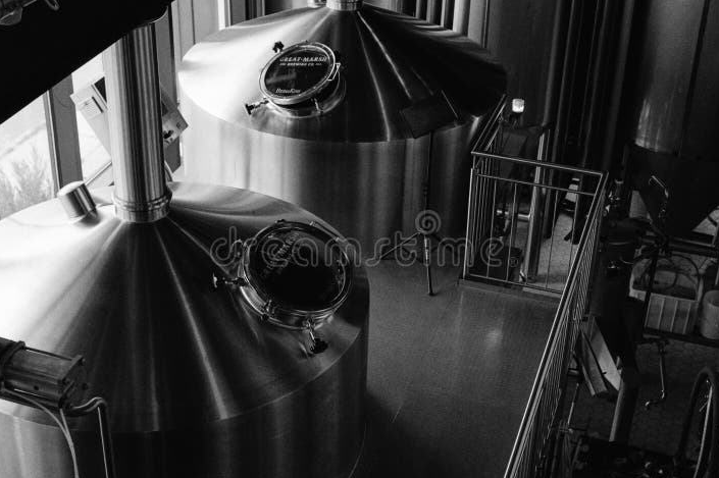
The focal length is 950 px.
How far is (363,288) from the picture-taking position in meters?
4.64

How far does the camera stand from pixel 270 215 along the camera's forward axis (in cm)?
477

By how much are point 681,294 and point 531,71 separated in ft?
8.53

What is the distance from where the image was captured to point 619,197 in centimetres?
829

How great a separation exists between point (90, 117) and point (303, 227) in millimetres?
1151

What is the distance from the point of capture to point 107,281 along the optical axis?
3.95 meters

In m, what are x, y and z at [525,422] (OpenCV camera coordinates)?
(0.60, 0.66, 3.41)

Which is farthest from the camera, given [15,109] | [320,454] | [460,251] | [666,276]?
[666,276]

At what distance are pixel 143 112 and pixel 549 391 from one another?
2.26 meters

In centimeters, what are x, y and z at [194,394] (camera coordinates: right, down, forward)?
(-65, 61, 372)

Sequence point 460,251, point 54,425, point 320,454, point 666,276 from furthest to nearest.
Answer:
point 666,276
point 460,251
point 320,454
point 54,425

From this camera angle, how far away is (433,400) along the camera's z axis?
17.3 feet

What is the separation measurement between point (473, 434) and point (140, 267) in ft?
6.79

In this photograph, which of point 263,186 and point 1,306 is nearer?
point 1,306

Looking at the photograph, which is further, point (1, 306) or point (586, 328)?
point (586, 328)

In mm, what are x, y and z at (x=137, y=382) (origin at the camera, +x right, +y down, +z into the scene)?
(-859, 555, 3675)

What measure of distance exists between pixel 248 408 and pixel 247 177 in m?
2.77

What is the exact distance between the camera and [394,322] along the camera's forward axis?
5.92 m

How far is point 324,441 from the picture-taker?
427cm

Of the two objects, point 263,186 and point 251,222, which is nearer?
point 251,222

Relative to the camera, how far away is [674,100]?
8.55 m

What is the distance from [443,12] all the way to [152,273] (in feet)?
20.3

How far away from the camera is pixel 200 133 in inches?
255
